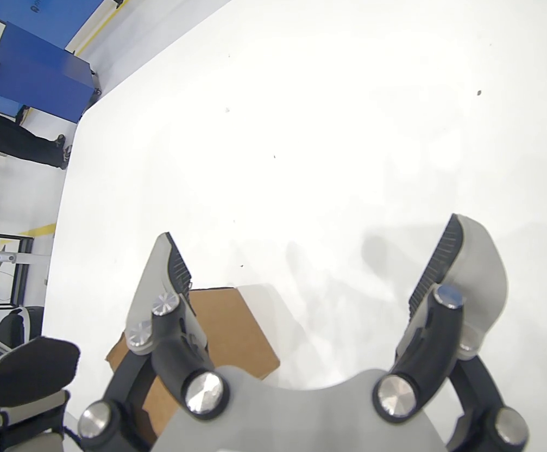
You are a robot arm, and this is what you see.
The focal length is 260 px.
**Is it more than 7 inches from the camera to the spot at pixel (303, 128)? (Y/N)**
Y

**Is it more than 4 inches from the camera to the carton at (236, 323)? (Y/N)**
Y

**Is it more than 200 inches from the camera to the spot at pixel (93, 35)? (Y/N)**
N

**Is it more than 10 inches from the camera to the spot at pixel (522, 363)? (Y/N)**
N

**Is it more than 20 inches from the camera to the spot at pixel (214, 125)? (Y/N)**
N

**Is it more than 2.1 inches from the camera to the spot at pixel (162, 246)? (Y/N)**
Y

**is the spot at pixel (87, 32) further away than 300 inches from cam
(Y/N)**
N

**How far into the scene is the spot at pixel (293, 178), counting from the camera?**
9.4 inches.

